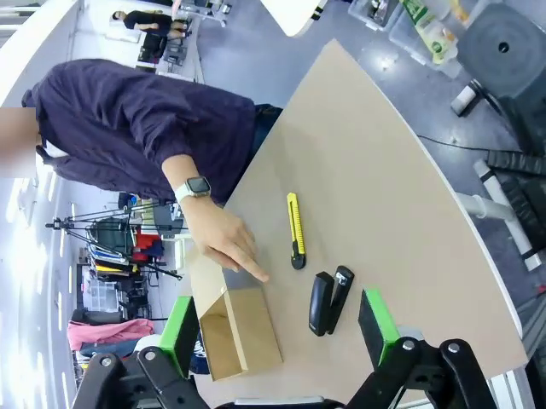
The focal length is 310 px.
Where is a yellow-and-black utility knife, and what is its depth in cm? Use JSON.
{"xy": [299, 247], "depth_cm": 56.6}
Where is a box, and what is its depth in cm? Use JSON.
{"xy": [240, 341], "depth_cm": 59.8}
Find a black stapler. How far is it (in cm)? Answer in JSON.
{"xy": [325, 310], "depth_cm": 46.5}
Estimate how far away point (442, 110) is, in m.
1.12
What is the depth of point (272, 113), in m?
0.94
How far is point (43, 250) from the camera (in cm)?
477.6
